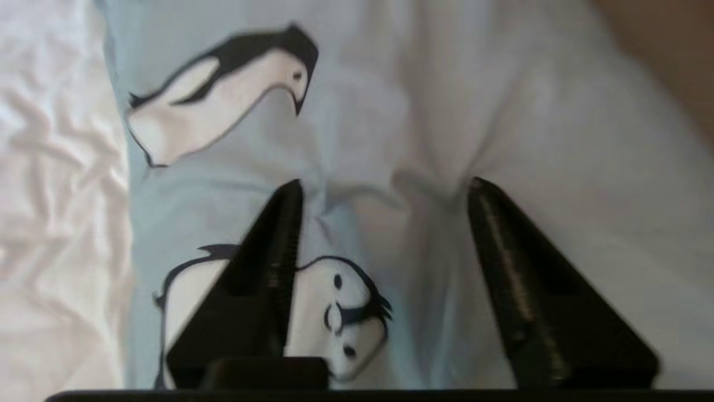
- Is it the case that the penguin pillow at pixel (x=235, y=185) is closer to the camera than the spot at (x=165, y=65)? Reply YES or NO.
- YES.
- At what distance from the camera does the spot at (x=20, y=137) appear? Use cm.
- About 33.7 centimetres.
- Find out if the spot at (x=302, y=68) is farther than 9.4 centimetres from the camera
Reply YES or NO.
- YES.
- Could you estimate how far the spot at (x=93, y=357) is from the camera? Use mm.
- About 260 millimetres.
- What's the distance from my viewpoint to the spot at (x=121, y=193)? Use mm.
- About 313 millimetres.
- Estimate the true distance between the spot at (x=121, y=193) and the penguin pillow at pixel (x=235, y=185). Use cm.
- About 21.9 centimetres.
